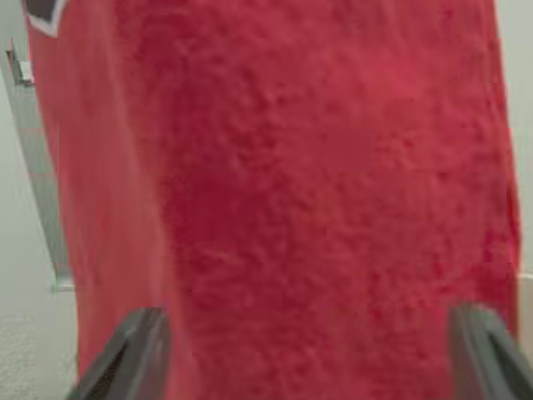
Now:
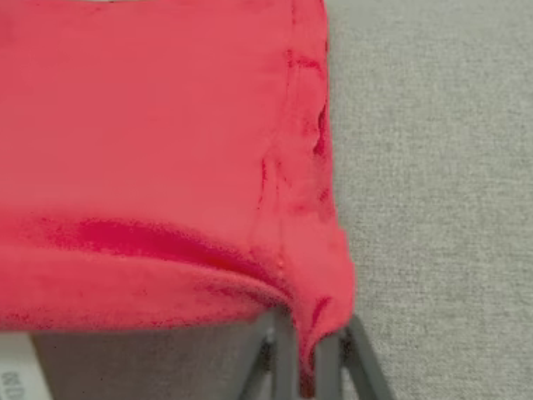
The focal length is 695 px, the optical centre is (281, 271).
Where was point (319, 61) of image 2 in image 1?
hidden
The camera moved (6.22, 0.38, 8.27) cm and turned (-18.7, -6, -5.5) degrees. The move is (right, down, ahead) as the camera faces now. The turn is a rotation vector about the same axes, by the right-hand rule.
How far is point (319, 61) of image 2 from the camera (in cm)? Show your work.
In image 1: hidden, so can't triangulate
Depth by eye: about 28.6 cm
